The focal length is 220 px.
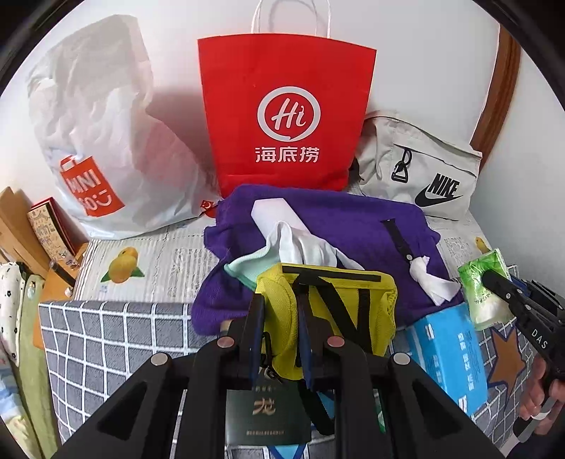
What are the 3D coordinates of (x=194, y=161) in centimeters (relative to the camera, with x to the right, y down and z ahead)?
(-13.2, -13.1, 30.4)

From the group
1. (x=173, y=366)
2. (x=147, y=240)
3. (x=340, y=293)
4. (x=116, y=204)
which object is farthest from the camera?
(x=147, y=240)

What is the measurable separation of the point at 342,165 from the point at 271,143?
0.400ft

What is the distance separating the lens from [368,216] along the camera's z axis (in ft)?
1.165

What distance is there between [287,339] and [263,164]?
0.915ft

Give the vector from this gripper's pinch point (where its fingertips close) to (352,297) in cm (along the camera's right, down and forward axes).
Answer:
(4.9, 0.0, 0.4)

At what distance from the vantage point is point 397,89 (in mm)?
322

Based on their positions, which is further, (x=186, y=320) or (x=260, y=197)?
(x=260, y=197)

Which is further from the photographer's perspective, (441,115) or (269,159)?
(441,115)

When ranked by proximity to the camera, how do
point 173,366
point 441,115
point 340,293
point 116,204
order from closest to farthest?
point 173,366 → point 340,293 → point 116,204 → point 441,115

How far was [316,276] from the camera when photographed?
0.430 ft

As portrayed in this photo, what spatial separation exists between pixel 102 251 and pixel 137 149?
21.7 centimetres

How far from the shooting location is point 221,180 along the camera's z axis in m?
0.342

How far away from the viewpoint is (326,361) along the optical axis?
6.9 centimetres

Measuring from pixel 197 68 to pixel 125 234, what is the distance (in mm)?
309

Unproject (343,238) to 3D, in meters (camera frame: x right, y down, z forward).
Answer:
(0.101, -0.011, 0.328)

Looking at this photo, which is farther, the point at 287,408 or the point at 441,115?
the point at 441,115

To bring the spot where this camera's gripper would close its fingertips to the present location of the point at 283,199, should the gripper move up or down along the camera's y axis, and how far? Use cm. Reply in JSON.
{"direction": "up", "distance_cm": 10.5}

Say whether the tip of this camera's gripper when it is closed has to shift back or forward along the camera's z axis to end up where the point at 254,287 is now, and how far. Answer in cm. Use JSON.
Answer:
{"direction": "forward", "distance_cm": 12.8}

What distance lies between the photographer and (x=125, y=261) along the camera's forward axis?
28.1cm

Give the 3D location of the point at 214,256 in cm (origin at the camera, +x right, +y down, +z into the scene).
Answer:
(-9.3, 1.7, 30.1)

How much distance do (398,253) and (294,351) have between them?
0.943 feet

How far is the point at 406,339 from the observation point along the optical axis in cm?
23.6

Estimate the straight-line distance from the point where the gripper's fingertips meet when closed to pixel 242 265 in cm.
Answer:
11.8

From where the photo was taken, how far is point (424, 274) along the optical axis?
0.266 metres

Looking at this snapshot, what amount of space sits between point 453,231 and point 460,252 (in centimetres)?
5.9

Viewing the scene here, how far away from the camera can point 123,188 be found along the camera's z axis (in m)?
0.209
